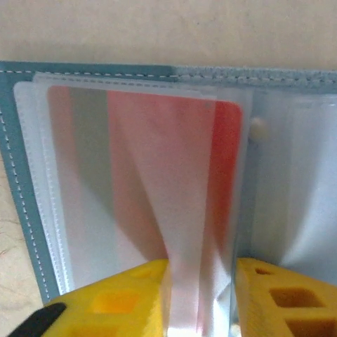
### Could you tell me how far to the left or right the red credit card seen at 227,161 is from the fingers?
0.007 metres right.

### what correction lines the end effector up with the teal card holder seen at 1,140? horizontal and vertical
0.069 metres left, 0.040 metres up.

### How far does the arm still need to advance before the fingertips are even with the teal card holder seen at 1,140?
0.020 metres.

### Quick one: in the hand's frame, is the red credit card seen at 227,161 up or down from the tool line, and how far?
0.038 metres up.

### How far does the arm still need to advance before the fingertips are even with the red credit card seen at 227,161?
0.007 metres.

